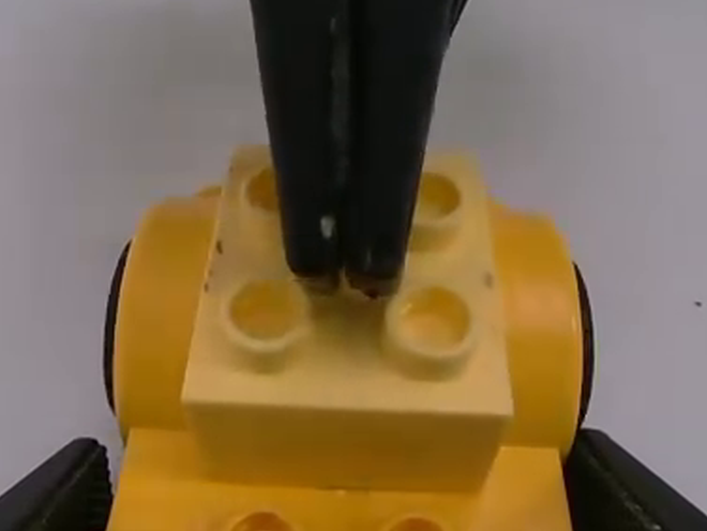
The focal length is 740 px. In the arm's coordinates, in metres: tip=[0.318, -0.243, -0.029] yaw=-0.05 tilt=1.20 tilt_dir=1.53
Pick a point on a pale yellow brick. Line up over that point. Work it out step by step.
Pale yellow brick: at (342, 415)
Going straight down, the gripper lands at: (335, 477)
Offset right in the image ≈ 0.001 m
Offset up in the image ≈ -0.005 m (as if seen from straight overhead; perspective puts the point's pixel above the landing spot)
Image right, in the arm's axes = (cos(yaw), sin(yaw)) = (cos(-0.05), sin(-0.05)) = (0.999, -0.050)
Image up, in the arm's axes = (-sin(yaw), cos(yaw)) = (0.050, 0.999)
Move = offset right * image right + offset up * image up = 0.001 * (0.999, -0.050) + (-0.005) * (0.050, 0.999) = (0.001, -0.005) m
New position = tip + move = (0.318, -0.243) + (0.001, -0.005) = (0.319, -0.248) m
Distance to move = sqrt(0.001^2 + (-0.005)^2) = 0.005 m
Lined up to begin with (within 0.02 m)? 0.005 < 0.02, so yes
